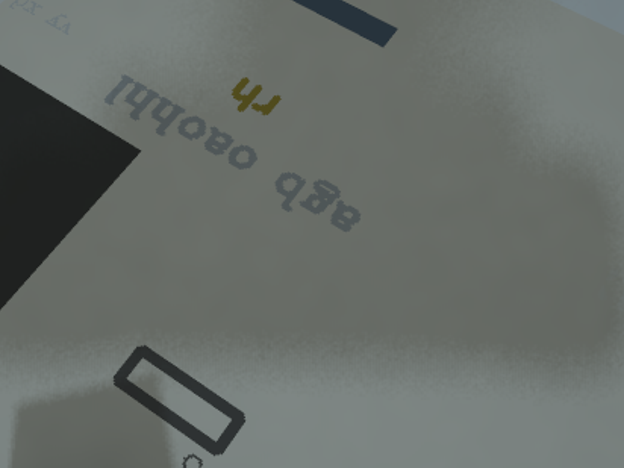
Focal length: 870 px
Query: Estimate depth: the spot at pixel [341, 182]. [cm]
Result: 21.8 cm
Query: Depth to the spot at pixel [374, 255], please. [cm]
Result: 20.9 cm
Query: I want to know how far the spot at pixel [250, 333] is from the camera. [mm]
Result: 198 mm
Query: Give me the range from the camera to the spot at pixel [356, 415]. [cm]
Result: 19.1 cm
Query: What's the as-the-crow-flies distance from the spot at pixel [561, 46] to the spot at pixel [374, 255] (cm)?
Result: 8.4 cm
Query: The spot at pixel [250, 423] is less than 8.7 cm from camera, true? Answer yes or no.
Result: No
